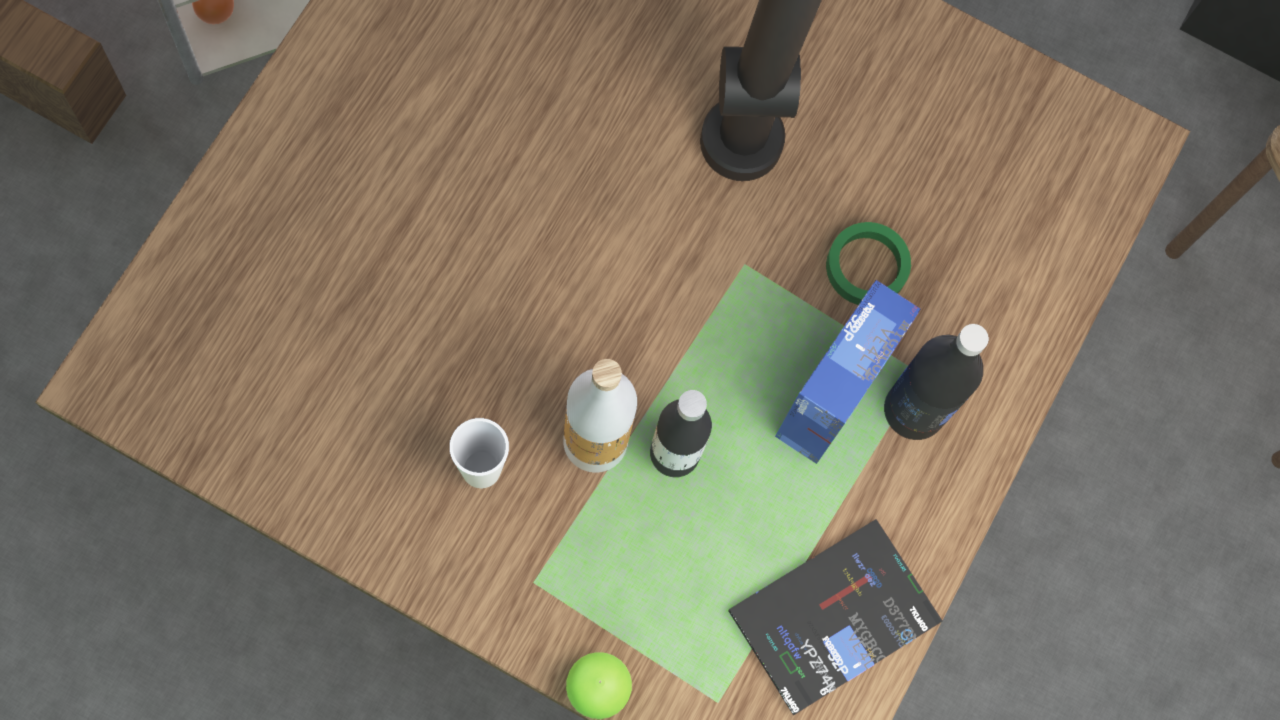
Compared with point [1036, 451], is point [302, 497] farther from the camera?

no

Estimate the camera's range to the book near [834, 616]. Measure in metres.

Relative to the camera, the book near [834, 616] sits at a depth of 2.14 metres.

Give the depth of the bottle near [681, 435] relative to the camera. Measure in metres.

From the viewpoint of this photo, the bottle near [681, 435] is 2.03 metres away.

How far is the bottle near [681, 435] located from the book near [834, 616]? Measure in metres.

The straight-line distance between the bottle near [681, 435] and the book near [834, 616] is 0.30 metres.

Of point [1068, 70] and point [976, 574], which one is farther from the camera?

Comparing point [976, 574] with point [1068, 70], the object at greater depth is point [976, 574].

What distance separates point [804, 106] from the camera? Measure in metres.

Seen from the camera, point [804, 106] lies at a depth of 2.33 metres.

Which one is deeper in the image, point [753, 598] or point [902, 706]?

For point [902, 706] versus point [753, 598], the deeper object is point [902, 706].

